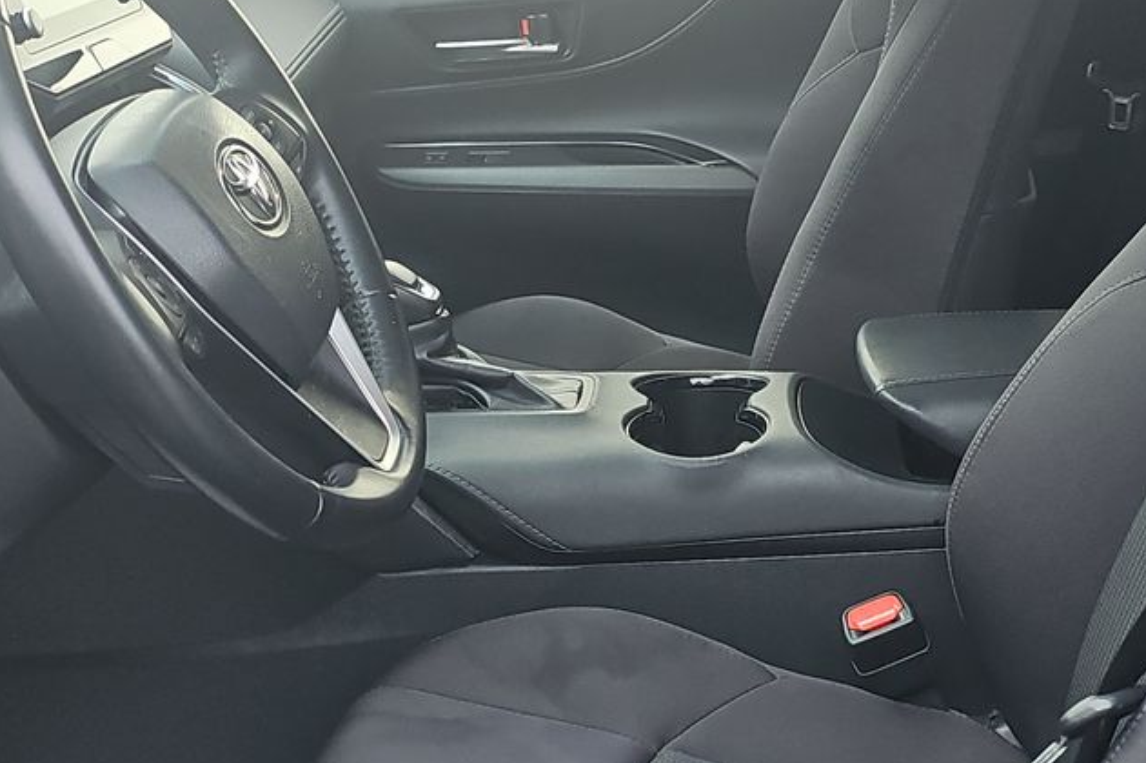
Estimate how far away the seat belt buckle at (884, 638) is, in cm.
128.0
